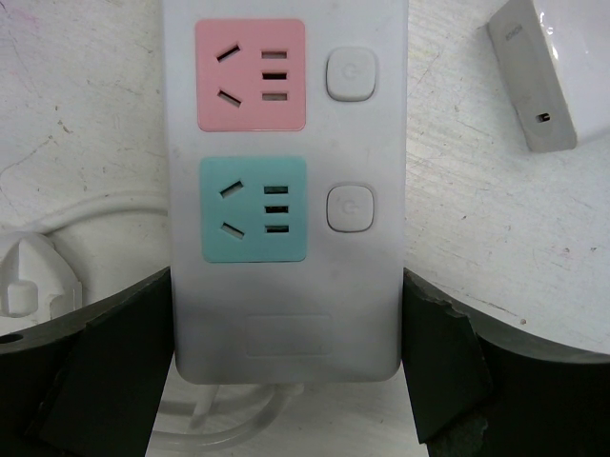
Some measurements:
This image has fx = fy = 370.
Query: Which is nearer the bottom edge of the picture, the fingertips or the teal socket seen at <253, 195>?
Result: the fingertips
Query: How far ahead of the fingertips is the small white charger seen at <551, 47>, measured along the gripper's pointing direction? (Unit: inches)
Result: 1.6
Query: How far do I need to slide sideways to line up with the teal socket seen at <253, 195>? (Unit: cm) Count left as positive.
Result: 1.0
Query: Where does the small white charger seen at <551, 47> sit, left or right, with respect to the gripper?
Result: right
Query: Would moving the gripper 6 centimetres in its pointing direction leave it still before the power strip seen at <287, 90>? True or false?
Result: false
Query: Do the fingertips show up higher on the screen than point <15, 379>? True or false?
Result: true
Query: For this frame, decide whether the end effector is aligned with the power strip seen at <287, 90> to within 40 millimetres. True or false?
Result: false
